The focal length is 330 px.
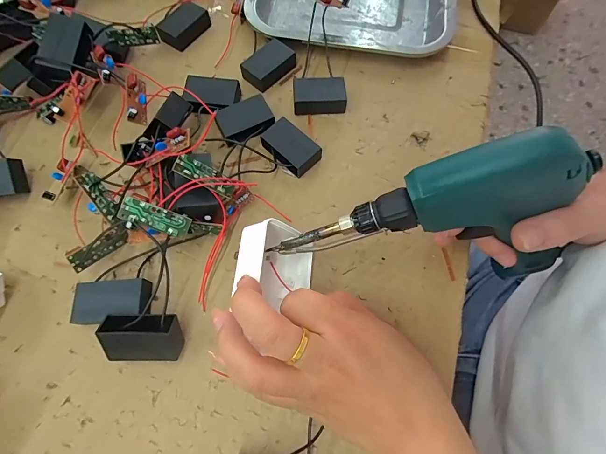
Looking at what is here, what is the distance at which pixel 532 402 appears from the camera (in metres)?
0.213

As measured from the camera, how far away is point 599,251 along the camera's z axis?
8.04 inches

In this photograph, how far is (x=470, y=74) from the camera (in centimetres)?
32.6

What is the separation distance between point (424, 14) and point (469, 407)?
0.397m

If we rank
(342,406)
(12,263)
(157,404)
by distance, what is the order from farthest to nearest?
1. (12,263)
2. (157,404)
3. (342,406)

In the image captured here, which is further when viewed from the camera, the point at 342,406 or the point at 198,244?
the point at 198,244

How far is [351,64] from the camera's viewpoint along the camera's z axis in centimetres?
33.1

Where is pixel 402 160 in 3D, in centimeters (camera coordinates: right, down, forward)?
(8.8, -5.9, 29.2)

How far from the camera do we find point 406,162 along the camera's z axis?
11.44 inches

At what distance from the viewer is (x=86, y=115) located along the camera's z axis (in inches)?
12.25

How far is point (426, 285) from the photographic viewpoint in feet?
0.827

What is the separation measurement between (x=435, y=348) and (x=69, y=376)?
0.849 feet

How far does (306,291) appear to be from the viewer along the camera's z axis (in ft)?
0.612

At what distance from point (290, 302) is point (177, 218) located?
0.104 m

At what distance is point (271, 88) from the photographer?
12.62 inches

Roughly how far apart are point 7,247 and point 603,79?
6.799 feet

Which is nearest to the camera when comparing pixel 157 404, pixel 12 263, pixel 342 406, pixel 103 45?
pixel 342 406

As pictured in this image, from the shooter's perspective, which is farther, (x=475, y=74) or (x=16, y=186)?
(x=475, y=74)

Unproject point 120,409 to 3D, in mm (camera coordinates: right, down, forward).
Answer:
(-124, 123, 222)

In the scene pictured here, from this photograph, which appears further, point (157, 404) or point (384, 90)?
point (384, 90)

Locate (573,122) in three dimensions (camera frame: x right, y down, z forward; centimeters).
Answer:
(109.9, -42.6, 133.4)

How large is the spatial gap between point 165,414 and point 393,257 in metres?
0.198
